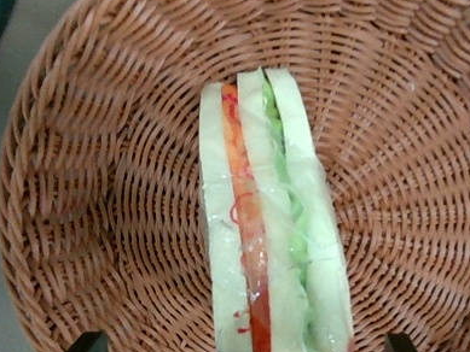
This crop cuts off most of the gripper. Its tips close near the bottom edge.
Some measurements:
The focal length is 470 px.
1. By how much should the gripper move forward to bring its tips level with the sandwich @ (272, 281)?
0.7 cm.
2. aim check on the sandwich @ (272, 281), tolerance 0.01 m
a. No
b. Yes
a
